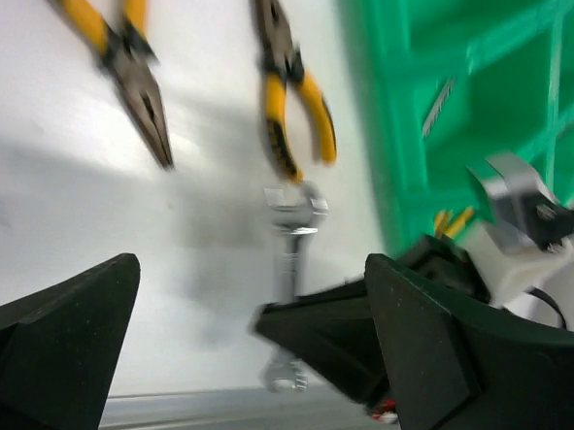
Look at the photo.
Must the jaws be moved left so they line up with the yellow-handled pliers at x=284, y=66?

No

Report fingertip-to-green organizer tray at x=499, y=37 range. Measure in m. Number only.

0.287

Give the along-axis distance from the fingertip plane to the yellow-handled pliers at x=284, y=66. Measure in m. Number only.

0.174

